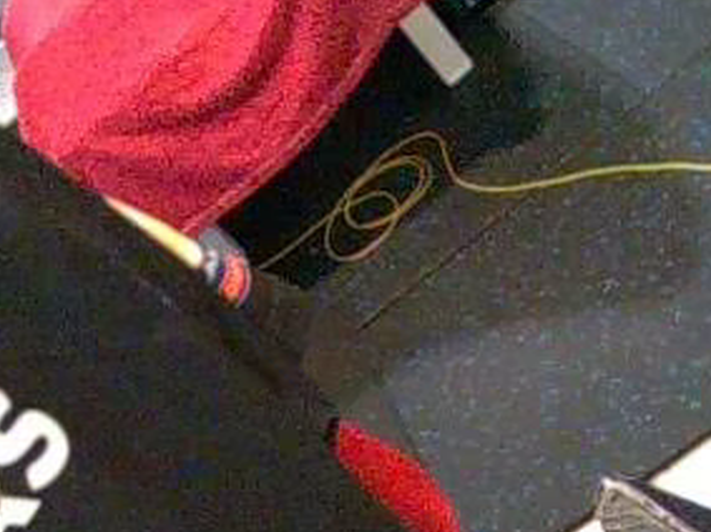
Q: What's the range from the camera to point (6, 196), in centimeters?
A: About 33.6 cm from the camera.
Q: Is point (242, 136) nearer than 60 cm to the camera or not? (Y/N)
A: N
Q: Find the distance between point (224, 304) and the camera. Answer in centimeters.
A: 38.7 cm from the camera.
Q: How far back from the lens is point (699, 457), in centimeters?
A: 96.2 cm or so.
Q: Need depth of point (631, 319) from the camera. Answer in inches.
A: Maybe 43.1 in.
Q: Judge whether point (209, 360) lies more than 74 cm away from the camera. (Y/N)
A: N
